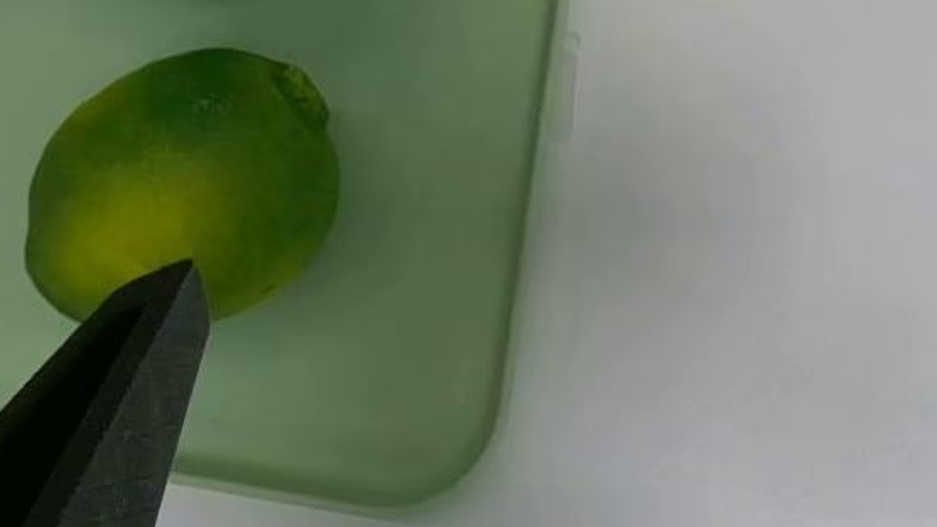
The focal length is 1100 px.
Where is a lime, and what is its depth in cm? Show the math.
Position in the image: (188, 184)
Edge pixels: (31, 183), (340, 183)
Size in the image = 340 - 31 = 309 px
True size ≈ 7.6 cm
Depth = focal length · true size / size in the image = 1100 · 7.6 / 309 = 27.1 cm
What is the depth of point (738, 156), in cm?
30.4
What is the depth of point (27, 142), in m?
0.329
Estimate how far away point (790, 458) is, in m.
0.299
